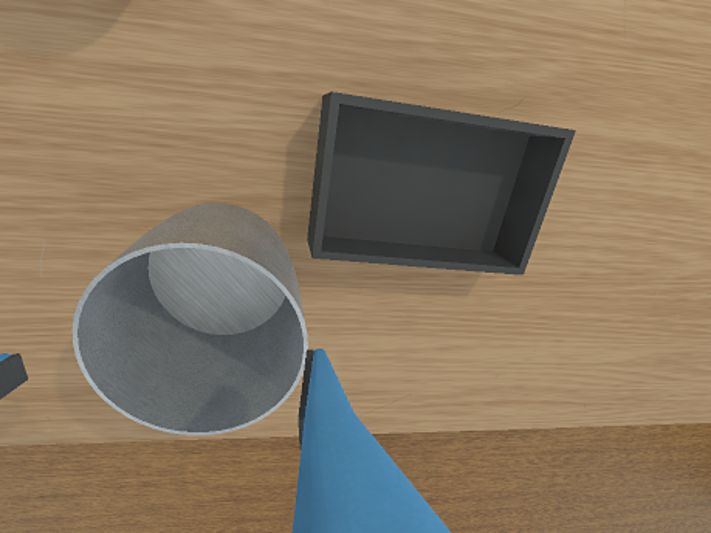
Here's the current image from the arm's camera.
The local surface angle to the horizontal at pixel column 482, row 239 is 0 deg.
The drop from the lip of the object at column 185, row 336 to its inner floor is 7.2 cm.
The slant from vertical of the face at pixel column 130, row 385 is 0 deg.
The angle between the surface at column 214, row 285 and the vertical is 90 deg.
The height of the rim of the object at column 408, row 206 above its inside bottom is 2.6 cm.
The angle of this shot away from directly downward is 24 deg.
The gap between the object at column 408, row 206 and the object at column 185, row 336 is 1.0 cm.
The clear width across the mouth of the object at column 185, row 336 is 7.7 cm.
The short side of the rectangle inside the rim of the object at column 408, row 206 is 6.1 cm.
